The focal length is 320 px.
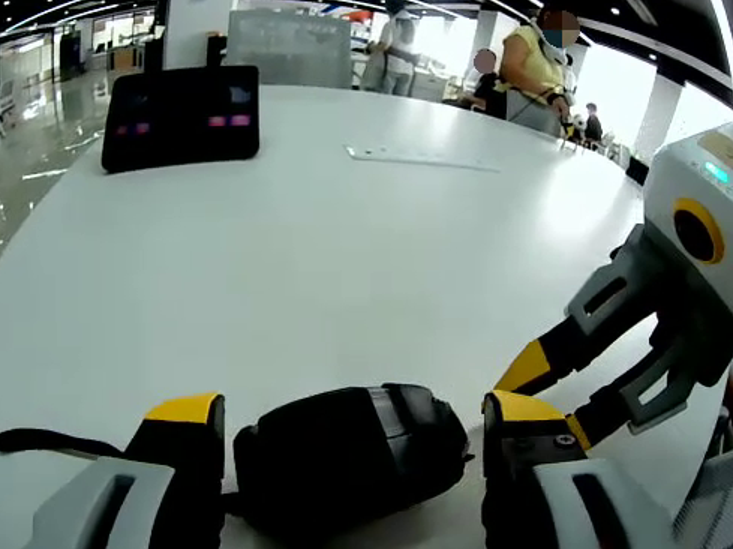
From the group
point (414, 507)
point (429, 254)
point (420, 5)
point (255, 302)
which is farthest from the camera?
point (420, 5)

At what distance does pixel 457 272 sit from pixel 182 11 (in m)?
5.14

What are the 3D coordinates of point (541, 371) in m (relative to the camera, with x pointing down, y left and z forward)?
(0.052, -0.092, 0.144)

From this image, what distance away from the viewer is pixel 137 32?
2825 millimetres

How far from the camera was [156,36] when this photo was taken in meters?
2.94

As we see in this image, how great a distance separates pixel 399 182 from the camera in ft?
1.39

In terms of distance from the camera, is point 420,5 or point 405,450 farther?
point 420,5

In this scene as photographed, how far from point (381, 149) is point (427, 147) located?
0.12 m

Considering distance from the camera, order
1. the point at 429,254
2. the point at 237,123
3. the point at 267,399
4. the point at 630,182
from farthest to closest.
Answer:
1. the point at 630,182
2. the point at 237,123
3. the point at 429,254
4. the point at 267,399

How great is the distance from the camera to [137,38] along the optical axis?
2.89 m

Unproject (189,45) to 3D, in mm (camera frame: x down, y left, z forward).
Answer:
(-3253, 2585, 3175)

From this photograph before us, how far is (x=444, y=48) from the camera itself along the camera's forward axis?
495.8cm

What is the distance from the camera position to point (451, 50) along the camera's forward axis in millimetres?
4944

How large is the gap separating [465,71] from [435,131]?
5644 mm

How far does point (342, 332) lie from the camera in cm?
21.9

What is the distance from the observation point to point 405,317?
240 millimetres

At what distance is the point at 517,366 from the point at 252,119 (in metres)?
0.43

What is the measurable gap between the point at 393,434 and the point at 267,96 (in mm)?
860

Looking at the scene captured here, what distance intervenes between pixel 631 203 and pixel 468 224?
88.0cm

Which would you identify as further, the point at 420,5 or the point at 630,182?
the point at 420,5

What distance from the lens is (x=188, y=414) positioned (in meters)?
0.08

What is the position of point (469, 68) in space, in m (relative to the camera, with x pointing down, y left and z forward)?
(-3.763, -1.925, 4.737)
